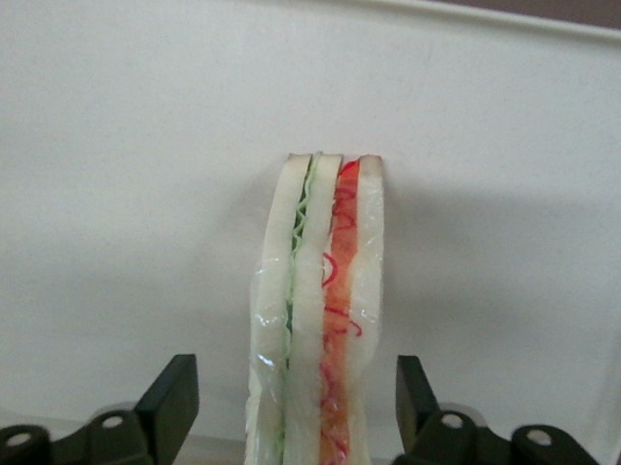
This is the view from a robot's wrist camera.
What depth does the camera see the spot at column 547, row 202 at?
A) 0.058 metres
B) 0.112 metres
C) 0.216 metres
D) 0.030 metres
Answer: C) 0.216 metres
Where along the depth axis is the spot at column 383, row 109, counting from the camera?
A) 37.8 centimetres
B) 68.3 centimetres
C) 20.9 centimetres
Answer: C) 20.9 centimetres
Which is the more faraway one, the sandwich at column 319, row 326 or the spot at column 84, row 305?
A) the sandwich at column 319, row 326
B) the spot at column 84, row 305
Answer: B) the spot at column 84, row 305
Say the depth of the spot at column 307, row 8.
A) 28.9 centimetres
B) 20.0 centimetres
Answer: B) 20.0 centimetres
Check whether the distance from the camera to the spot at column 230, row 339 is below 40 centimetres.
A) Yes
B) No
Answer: A) Yes
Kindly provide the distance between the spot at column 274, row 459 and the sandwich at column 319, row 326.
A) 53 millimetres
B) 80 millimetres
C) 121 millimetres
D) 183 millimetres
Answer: A) 53 millimetres
